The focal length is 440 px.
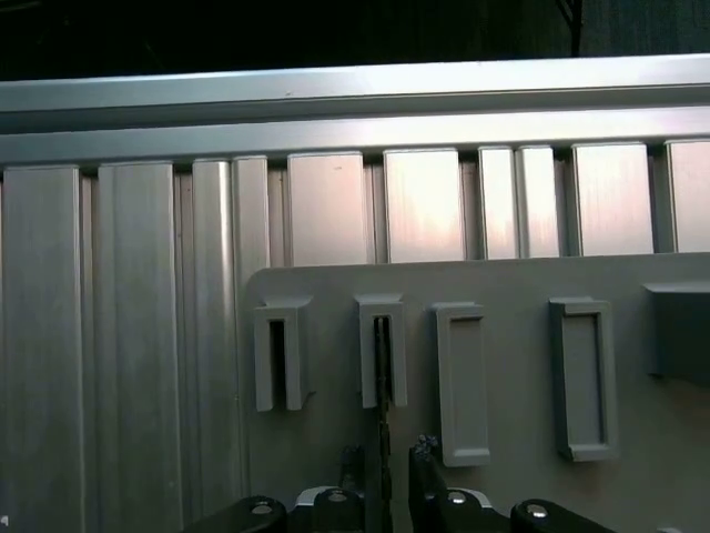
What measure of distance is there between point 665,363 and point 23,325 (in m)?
0.255

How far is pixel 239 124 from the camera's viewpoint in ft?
0.592

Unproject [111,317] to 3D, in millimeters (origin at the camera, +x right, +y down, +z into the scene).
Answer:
(-99, 18, 178)

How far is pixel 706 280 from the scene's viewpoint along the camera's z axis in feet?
0.576

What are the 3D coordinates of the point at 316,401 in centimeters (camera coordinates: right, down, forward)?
(-1.4, 5.0, 17.2)

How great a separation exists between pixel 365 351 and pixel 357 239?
0.153ft

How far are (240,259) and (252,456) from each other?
0.257 ft

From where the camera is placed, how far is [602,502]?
0.171 meters

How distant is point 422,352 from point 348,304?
0.112 feet

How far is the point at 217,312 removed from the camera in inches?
7.00

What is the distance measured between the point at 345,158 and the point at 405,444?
0.117 metres

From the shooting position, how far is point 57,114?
18.1 cm

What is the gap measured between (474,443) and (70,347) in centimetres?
16.4

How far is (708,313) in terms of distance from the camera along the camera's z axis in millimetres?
146

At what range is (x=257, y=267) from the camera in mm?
178

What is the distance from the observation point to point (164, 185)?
18.0 centimetres

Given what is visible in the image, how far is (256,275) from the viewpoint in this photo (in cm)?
17.4

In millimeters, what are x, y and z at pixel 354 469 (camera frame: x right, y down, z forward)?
(0, 60, 134)
